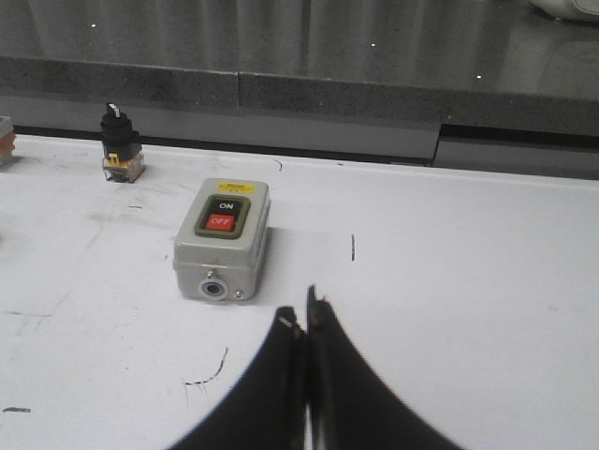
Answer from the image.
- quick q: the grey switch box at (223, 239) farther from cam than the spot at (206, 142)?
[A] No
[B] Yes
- A
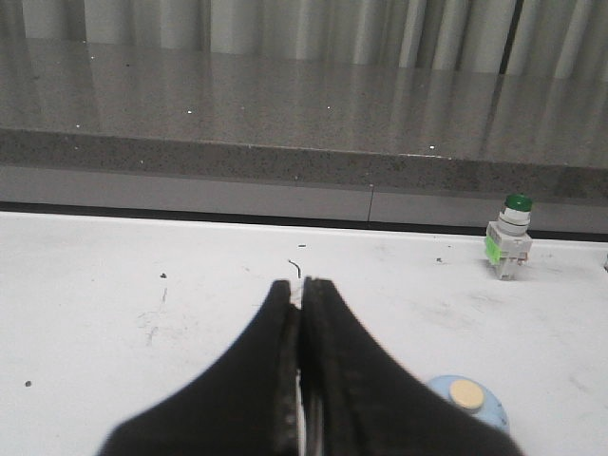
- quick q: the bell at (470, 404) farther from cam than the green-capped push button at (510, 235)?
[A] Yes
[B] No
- B
